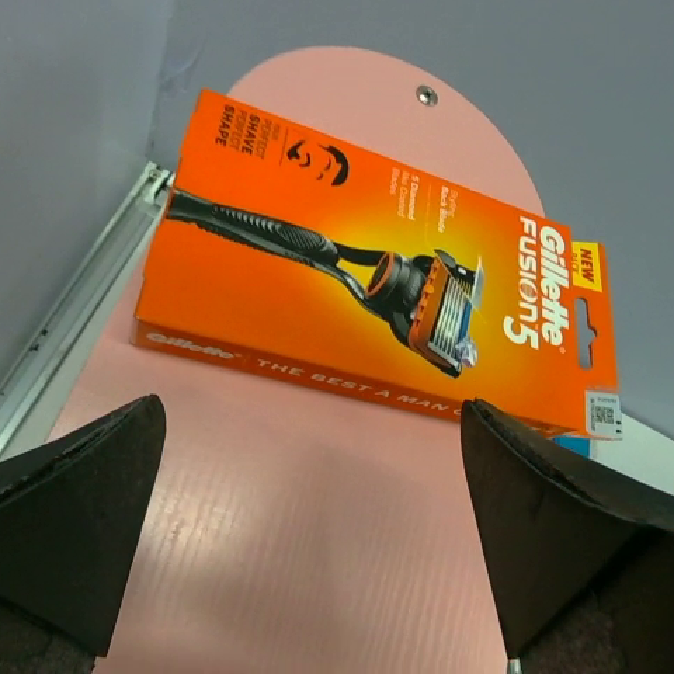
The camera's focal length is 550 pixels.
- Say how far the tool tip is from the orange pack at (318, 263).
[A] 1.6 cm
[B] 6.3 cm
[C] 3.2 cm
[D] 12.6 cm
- B
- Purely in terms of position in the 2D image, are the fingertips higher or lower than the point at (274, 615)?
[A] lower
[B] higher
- B
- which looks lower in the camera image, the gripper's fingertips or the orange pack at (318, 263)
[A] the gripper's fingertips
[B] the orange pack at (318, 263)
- A
